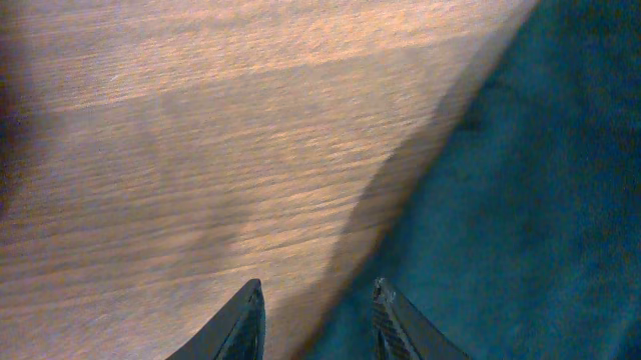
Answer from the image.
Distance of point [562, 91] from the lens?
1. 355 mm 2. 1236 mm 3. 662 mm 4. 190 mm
4
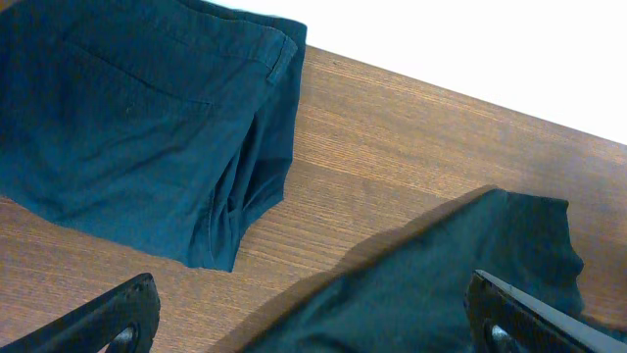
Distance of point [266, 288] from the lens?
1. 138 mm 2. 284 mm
2
